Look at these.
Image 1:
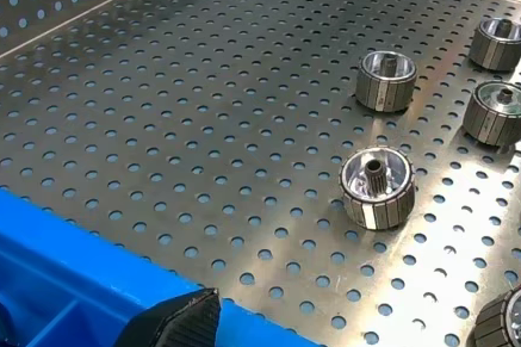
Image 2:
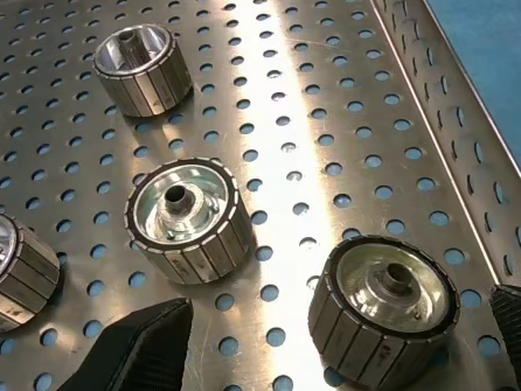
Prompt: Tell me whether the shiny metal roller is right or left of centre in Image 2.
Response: left

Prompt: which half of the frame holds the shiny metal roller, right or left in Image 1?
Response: right

